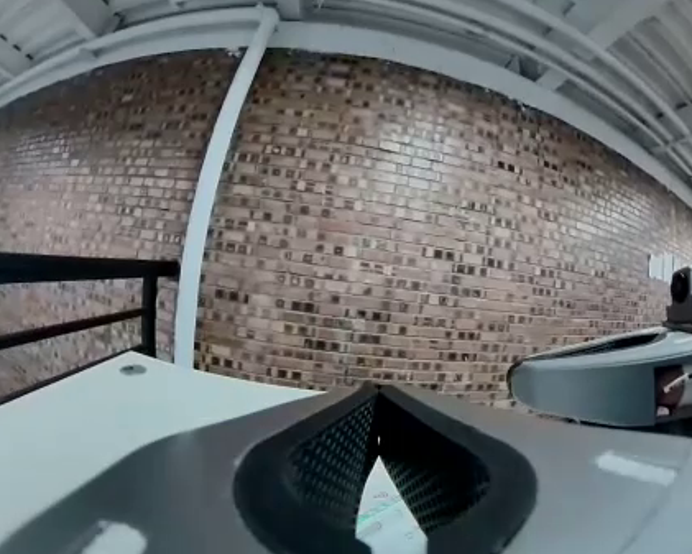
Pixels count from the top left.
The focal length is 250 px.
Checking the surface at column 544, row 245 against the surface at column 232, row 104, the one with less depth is the surface at column 232, row 104.
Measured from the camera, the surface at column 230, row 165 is 1.21 m away.
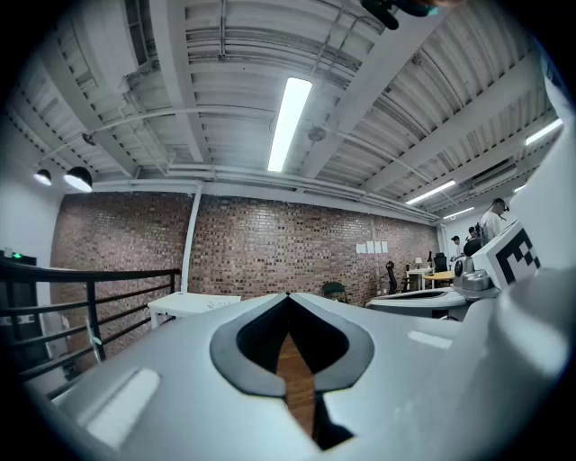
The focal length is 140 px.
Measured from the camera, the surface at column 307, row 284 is 2.38 m away.
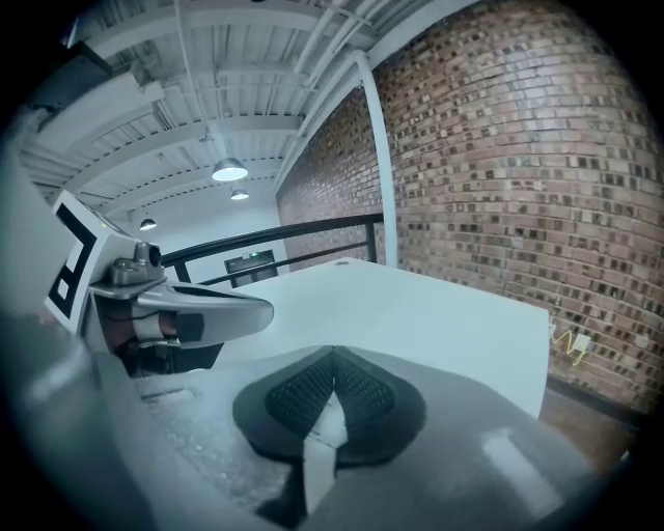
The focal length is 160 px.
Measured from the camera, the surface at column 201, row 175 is 2.87 m away.
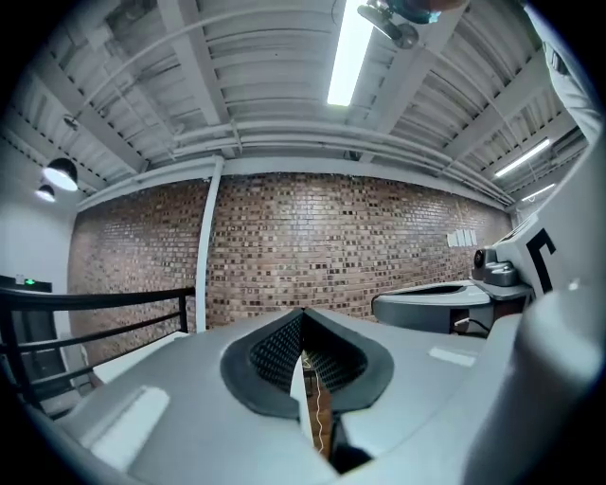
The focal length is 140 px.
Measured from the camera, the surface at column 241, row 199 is 1.56 m away.
